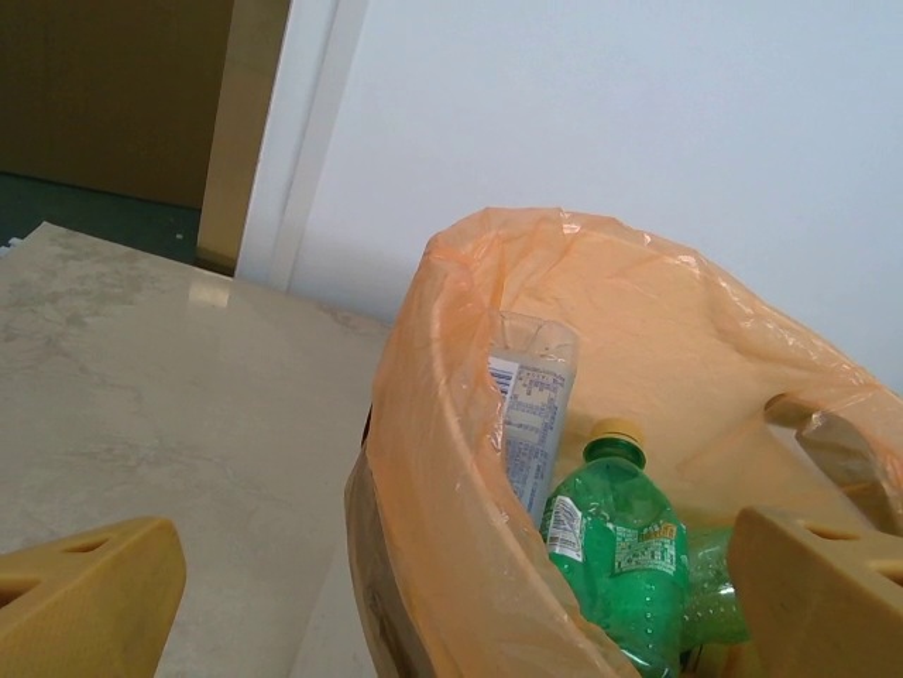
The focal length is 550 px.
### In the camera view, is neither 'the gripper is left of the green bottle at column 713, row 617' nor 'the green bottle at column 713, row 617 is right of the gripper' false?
Yes

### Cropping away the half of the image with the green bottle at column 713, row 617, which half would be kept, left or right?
Left

